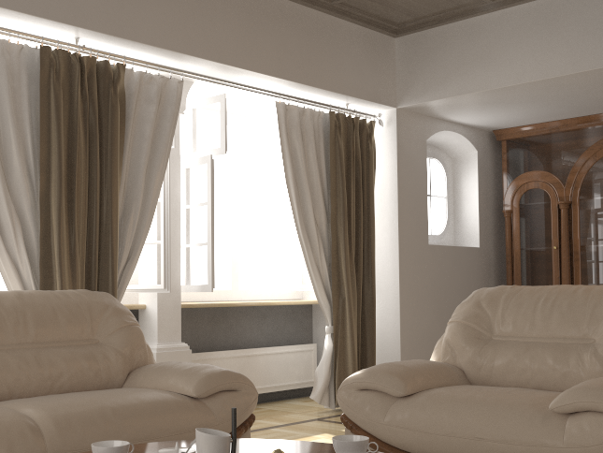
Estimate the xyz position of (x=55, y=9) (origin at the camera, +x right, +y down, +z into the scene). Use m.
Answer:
(-1.29, -1.13, 4.32)

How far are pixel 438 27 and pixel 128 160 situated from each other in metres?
2.75

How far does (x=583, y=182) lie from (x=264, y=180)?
8.72 feet

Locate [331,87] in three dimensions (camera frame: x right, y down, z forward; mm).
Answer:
(211, -991, 5977)

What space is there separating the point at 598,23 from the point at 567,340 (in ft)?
9.18

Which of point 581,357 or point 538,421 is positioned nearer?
point 538,421

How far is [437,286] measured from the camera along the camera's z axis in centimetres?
684

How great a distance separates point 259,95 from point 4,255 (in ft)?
8.14

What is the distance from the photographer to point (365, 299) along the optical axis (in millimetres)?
6301

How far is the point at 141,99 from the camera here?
495cm

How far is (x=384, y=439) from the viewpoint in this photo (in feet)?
11.1

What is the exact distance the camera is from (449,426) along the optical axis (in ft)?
10.4

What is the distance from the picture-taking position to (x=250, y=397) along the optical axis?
11.5 ft

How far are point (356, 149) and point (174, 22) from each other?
6.38 feet

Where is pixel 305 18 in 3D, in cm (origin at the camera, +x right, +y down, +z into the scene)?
(2, -144, 581)

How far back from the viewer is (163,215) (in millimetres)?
5223

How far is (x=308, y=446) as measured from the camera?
2.59 m

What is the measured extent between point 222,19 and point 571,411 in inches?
132

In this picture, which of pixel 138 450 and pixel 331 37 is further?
pixel 331 37

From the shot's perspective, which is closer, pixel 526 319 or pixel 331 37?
pixel 526 319

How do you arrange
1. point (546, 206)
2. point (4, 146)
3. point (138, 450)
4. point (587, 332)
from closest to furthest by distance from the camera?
point (138, 450)
point (587, 332)
point (4, 146)
point (546, 206)

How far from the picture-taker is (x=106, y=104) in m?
4.66

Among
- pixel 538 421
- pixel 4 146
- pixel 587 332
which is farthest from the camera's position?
pixel 4 146
